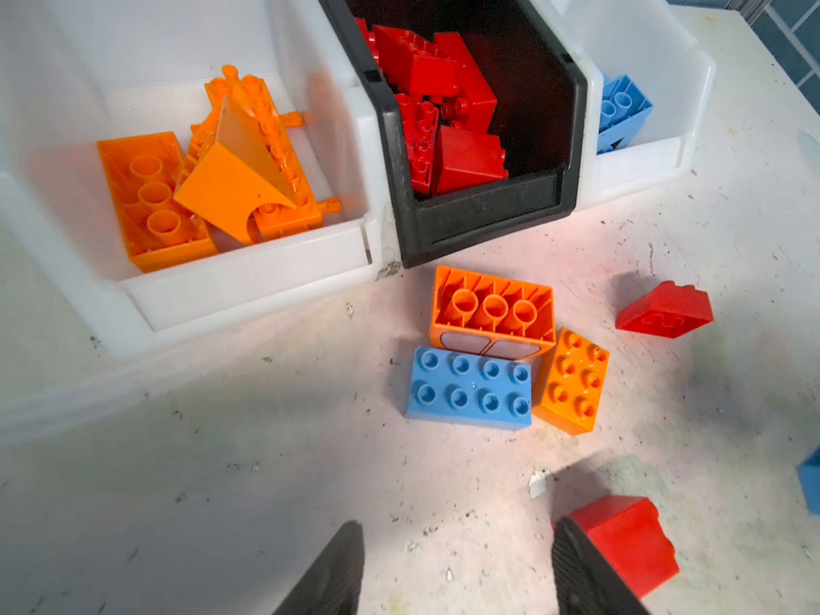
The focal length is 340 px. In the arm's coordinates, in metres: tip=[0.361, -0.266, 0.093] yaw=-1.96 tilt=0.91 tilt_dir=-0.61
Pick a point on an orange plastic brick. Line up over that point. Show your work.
Orange plastic brick: pixel (491, 314)
Spot straight below the gripper: (412, 510)
Offset right in the picture ≈ 0.029 m
Offset up in the picture ≈ 0.083 m
Picture right, in the arm's axes = (cos(yaw), sin(yaw)) = (cos(-1.96), sin(-1.96)) = (-0.379, -0.925)
Picture up, in the arm's axes = (-sin(yaw), cos(yaw)) = (0.925, -0.379)
Move = offset right × picture right + offset up × picture up = 0.029 × (-0.379, -0.925) + 0.083 × (0.925, -0.379) = (0.066, -0.058) m
Target = tip + move = (0.361, -0.266) + (0.066, -0.058) = (0.427, -0.324) m
Distance to move = √(0.066² + (-0.058)²) = 0.088 m
Lined up before moving (within 0.02 m)? 0.088 ≥ 0.02, so no
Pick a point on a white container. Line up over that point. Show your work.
White container: pixel (91, 71)
Spot straight below the gripper: (412, 510)
Offset right in the picture ≈ -0.188 m
Offset up in the picture ≈ 0.203 m
Picture right, in the arm's axes = (cos(yaw), sin(yaw)) = (cos(-1.96), sin(-1.96)) = (-0.379, -0.925)
Picture up, in the arm's axes = (-sin(yaw), cos(yaw)) = (0.925, -0.379)
Move = offset right × picture right + offset up × picture up = -0.188 × (-0.379, -0.925) + 0.203 × (0.925, -0.379) = (0.259, 0.097) m
Target = tip + move = (0.361, -0.266) + (0.259, 0.097) = (0.620, -0.169) m
Distance to move = √(0.259² + 0.097²) = 0.277 m
Lined up before moving (within 0.02 m)? 0.277 ≥ 0.02, so no
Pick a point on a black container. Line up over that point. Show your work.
Black container: pixel (535, 80)
Spot straight below the gripper: (412, 510)
Offset right in the picture ≈ 0.051 m
Offset up in the picture ≈ 0.216 m
Picture right, in the arm's axes = (cos(yaw), sin(yaw)) = (cos(-1.96), sin(-1.96)) = (-0.379, -0.925)
Picture up, in the arm's axes = (-sin(yaw), cos(yaw)) = (0.925, -0.379)
Move = offset right × picture right + offset up × picture up = 0.051 × (-0.379, -0.925) + 0.216 × (0.925, -0.379) = (0.180, -0.129) m
Target = tip + move = (0.361, -0.266) + (0.180, -0.129) = (0.541, -0.395) m
Distance to move = √(0.180² + (-0.129)²) = 0.221 m
Lined up before moving (within 0.02 m)? 0.221 ≥ 0.02, so no
